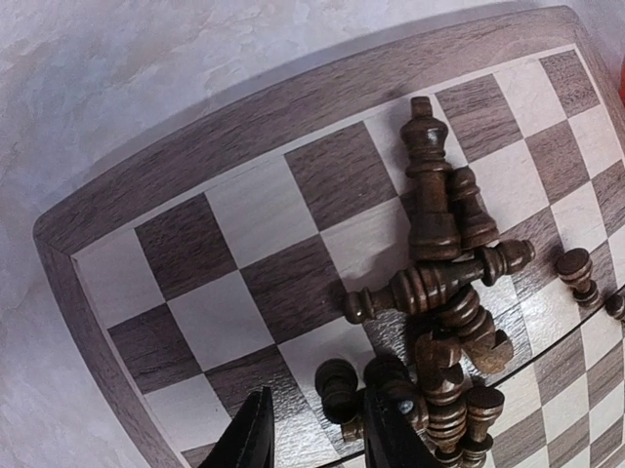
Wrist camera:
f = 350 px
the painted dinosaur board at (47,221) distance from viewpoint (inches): not found
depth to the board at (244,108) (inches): 4.6
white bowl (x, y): no white bowl visible
